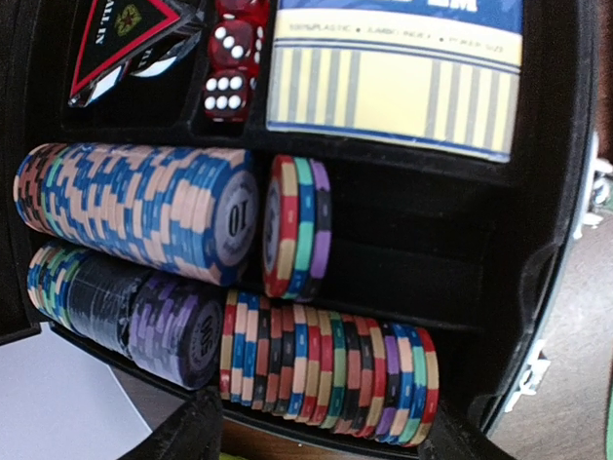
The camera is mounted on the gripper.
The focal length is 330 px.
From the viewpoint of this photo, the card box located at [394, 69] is 0.072 m away.
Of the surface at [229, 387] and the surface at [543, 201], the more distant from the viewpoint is the surface at [229, 387].
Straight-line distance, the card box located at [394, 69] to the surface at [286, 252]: 0.052 m.
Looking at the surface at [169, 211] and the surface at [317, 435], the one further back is the surface at [317, 435].
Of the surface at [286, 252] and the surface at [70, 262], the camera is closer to the surface at [286, 252].
